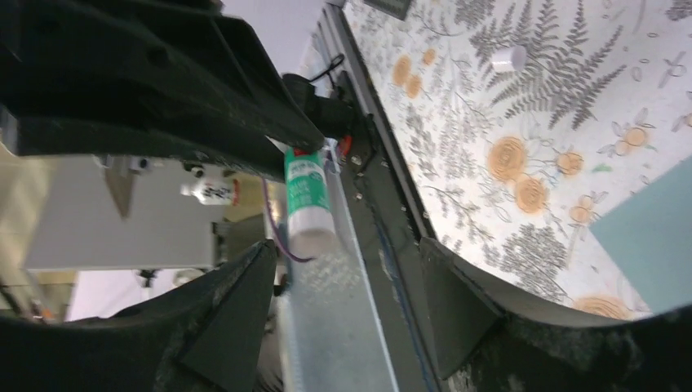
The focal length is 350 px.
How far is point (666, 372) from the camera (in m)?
0.035
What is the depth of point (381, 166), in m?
0.491
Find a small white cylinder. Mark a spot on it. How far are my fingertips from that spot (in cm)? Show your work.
Where the fingertips would meet: pixel (347, 243), depth ≈ 14.9 cm
Small white cylinder: pixel (507, 60), depth ≈ 29.4 cm
Forward = object depth − fingertip depth = 29.4 − 14.9 = 14.5 cm
Right of the fingertips ≈ 13.4 cm
Down from the fingertips ≈ -13.5 cm
Straight-line distance = √(forward² + right² + down²) = √(14.5² + 13.4² + (-13.5)²) = 23.9 cm
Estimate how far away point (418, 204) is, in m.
0.420
